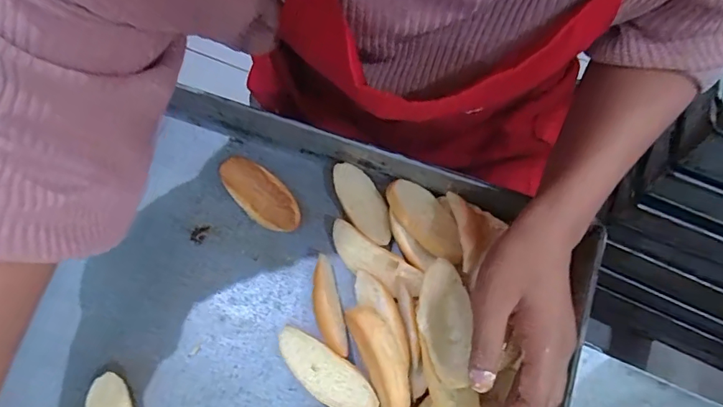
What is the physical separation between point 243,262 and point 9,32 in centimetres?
25.9

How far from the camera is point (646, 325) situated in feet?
2.912

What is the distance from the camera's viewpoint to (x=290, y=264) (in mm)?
438

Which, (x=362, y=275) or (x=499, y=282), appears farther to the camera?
(x=362, y=275)

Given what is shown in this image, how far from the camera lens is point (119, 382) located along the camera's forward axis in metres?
0.382

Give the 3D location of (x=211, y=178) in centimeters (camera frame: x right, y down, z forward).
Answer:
(-15.1, -2.5, 47.0)

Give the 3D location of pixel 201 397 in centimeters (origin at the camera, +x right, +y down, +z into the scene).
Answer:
(-13.6, 16.4, 39.7)

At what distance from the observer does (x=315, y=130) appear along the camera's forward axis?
44.3 centimetres

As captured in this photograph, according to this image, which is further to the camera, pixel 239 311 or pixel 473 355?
pixel 239 311

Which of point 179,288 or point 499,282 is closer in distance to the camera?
point 499,282

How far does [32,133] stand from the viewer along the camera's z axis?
25.7cm

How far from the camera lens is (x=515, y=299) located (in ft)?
0.989

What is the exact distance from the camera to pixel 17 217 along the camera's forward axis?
10.87 inches

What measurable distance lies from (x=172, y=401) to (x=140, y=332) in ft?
0.224

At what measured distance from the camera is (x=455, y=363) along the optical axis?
0.345m

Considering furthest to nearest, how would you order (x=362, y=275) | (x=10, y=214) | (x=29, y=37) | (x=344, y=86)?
(x=362, y=275), (x=344, y=86), (x=10, y=214), (x=29, y=37)

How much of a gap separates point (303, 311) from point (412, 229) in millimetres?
124

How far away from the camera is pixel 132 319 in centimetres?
42.4

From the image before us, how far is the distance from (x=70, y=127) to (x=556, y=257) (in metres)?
0.312

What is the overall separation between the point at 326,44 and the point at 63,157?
185mm

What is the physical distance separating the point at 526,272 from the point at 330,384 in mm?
184

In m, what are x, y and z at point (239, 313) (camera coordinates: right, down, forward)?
(-0.111, 0.100, 0.424)

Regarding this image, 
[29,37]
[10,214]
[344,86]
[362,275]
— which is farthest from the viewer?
[362,275]
